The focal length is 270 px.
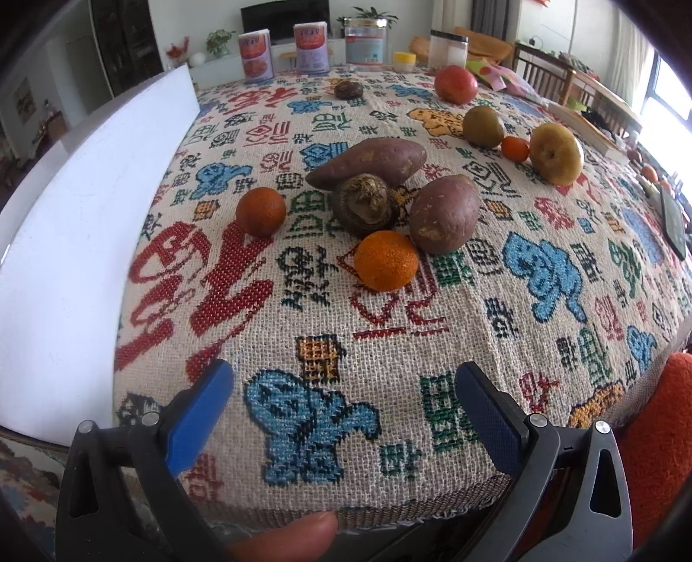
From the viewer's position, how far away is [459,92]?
28.1 centimetres

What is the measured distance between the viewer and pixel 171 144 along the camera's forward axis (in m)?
0.22

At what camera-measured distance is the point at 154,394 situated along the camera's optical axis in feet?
0.36

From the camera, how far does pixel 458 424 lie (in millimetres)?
102

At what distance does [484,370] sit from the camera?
4.42 inches

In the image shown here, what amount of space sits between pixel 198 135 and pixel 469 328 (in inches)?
14.66

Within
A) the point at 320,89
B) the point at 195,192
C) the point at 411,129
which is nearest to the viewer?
the point at 195,192

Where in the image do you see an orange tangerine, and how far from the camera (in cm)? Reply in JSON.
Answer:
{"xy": [386, 260], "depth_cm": 12.6}

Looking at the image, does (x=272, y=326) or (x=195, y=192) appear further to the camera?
(x=195, y=192)

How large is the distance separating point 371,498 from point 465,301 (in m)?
0.11

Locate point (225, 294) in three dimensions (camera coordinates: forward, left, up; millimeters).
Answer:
(143, 67, -5)

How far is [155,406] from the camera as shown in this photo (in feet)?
0.35

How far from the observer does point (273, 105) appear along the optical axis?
308 millimetres

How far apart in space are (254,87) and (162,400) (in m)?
0.52

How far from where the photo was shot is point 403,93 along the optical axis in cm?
32.4

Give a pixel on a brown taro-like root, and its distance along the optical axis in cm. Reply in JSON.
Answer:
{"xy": [366, 203], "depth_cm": 14.4}

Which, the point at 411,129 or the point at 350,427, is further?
the point at 411,129

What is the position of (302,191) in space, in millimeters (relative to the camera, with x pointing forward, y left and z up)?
(189, 29, 70)

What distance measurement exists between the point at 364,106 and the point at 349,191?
0.22 m
